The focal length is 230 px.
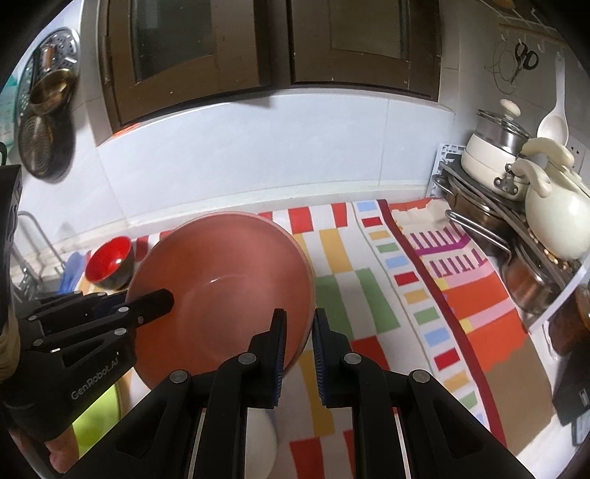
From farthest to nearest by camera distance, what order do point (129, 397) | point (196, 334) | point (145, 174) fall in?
1. point (145, 174)
2. point (129, 397)
3. point (196, 334)

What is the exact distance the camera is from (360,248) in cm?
36.1

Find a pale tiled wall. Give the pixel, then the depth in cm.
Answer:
[259, 151], 35.2 cm

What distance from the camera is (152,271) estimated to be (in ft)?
0.45

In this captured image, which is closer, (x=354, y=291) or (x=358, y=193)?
(x=354, y=291)

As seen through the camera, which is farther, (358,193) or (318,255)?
(358,193)

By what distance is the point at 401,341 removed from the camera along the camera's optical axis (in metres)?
0.24

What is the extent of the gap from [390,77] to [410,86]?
0.05 metres

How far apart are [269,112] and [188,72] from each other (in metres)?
0.15

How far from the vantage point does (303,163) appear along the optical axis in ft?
1.25

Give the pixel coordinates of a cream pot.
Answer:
(490,154)

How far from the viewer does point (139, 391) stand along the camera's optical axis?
0.629 ft

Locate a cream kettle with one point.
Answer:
[554, 217]

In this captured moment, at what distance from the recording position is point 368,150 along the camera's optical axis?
37.7 centimetres

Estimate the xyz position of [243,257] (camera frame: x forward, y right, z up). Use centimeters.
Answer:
(16.3, -4.0, -0.3)

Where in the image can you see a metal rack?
(518, 224)

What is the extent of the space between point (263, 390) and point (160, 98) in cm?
42.5

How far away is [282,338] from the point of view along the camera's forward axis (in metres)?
0.09

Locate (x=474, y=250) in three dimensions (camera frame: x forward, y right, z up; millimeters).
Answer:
(330, 326, 7)

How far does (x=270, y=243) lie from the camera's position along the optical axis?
15.2 centimetres

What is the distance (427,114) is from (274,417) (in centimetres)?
53.7
